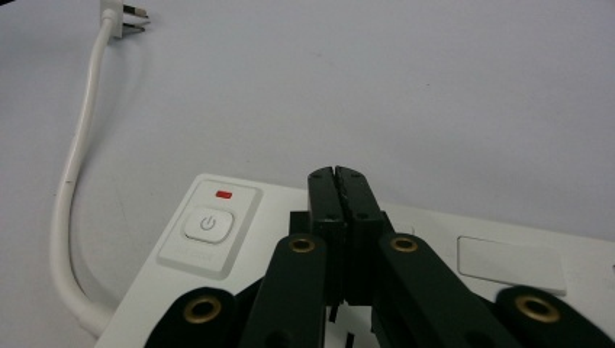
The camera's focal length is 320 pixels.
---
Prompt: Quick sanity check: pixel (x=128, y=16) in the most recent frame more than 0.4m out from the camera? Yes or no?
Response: No.

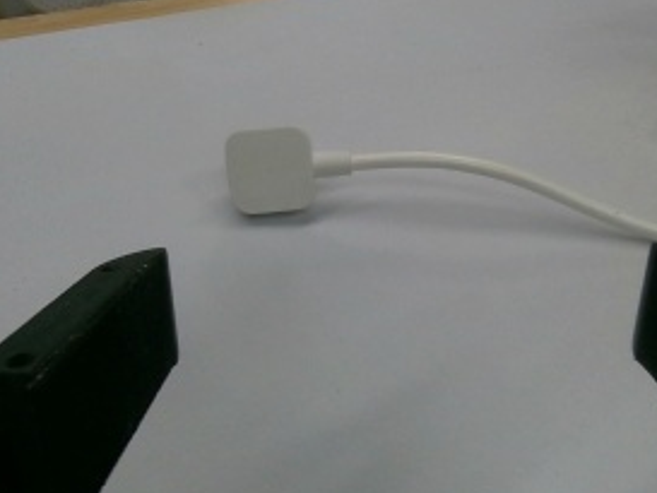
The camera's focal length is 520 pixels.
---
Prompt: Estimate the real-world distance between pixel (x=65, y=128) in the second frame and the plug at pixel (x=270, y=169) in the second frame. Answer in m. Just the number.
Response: 0.132

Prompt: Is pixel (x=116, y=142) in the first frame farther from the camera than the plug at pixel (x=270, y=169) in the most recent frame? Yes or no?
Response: No.

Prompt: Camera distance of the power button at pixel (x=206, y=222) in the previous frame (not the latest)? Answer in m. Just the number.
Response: 0.117

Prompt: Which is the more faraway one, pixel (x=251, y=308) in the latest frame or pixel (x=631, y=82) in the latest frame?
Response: pixel (x=631, y=82) in the latest frame

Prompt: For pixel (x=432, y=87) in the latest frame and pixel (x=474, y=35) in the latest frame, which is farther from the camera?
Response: pixel (x=474, y=35) in the latest frame

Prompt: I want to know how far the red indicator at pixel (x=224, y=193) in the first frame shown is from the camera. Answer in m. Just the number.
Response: 0.125

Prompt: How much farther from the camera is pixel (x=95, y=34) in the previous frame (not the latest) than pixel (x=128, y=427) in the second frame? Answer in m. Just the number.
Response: 0.208

